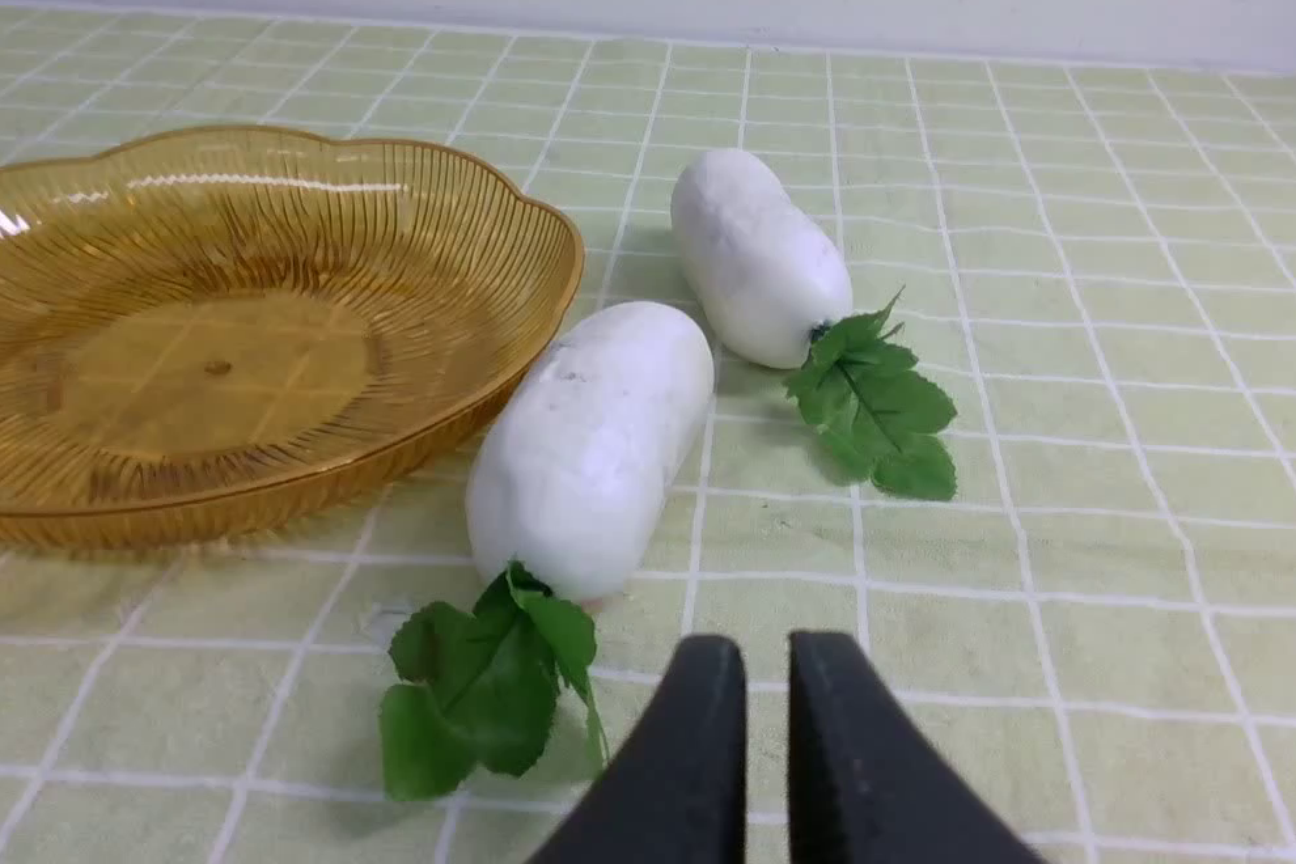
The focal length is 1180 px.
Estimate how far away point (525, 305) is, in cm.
42.3
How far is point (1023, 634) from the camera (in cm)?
32.8
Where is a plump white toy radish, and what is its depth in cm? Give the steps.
Position in the image: (762, 259)
Edge pixels: (702, 300), (805, 214)
Span in pixels = sqrt((805 - 702)^2 + (300 - 214)^2) = 134 px
True span: about 4.7 cm
Depth = focal length * true span / span in pixels = 1180 * 4.7 / 134 = 41.4 cm
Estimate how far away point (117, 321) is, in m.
0.437
